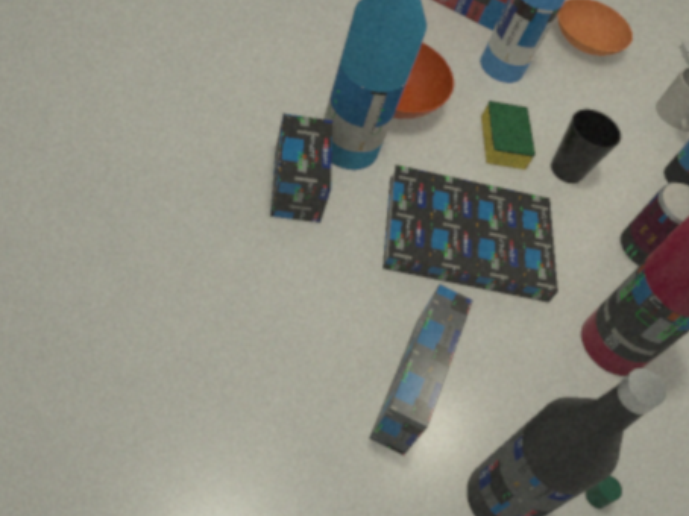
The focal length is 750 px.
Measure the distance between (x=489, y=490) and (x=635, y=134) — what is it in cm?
68.1

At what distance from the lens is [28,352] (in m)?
0.80

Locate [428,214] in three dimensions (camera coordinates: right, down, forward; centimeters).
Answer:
(11.0, -5.7, 98.0)

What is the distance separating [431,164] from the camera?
1066mm

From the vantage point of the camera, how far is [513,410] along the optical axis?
35.02 inches

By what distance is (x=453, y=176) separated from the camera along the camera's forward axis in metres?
1.02

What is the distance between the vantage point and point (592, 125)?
1076 mm

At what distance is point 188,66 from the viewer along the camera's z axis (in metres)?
1.07

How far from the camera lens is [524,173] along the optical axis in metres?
1.09

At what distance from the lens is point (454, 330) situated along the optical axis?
2.707 feet

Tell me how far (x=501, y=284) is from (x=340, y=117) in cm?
29.4

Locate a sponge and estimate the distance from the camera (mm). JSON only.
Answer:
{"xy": [507, 135], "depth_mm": 1077}

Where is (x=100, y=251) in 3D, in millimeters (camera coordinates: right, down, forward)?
(-285, -9, 884)
